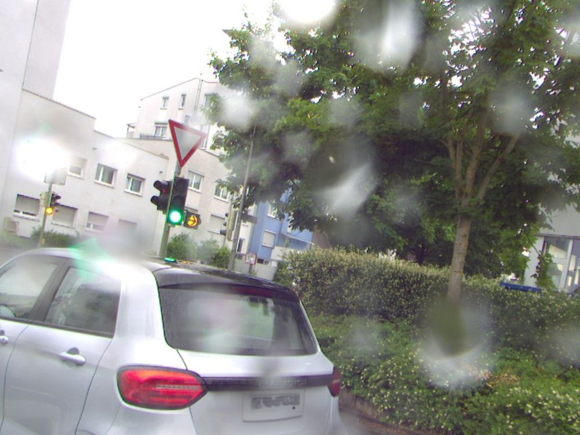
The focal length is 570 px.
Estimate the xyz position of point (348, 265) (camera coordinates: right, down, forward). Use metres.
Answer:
(1.06, 0.83, 10.21)

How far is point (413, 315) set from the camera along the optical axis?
9.18m

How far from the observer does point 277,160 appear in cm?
1663

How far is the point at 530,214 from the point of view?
333 inches

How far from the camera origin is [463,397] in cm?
621

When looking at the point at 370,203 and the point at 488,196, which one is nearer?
the point at 488,196

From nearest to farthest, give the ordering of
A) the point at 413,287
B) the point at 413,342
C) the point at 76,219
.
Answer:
1. the point at 413,342
2. the point at 413,287
3. the point at 76,219

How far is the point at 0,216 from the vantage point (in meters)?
34.7

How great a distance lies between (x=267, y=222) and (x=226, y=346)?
50.8 metres

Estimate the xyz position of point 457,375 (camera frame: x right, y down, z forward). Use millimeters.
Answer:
(1942, 1754, 6415)

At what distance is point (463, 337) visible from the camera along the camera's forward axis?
863 centimetres

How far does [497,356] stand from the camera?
740 centimetres

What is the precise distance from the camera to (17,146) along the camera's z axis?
1390 inches

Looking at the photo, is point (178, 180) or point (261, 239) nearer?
point (178, 180)

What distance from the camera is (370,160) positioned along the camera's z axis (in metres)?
9.41

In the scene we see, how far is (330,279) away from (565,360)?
14.5ft

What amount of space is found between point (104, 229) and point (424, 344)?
36937 mm

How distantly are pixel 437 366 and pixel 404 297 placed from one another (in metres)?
2.69

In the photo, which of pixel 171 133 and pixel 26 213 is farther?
pixel 26 213

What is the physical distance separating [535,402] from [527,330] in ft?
7.71

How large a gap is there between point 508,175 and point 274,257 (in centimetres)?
4680

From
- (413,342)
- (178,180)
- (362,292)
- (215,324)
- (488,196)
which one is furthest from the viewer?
(178,180)

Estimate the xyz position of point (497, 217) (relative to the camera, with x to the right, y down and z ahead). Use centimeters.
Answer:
(307, 1, 847)
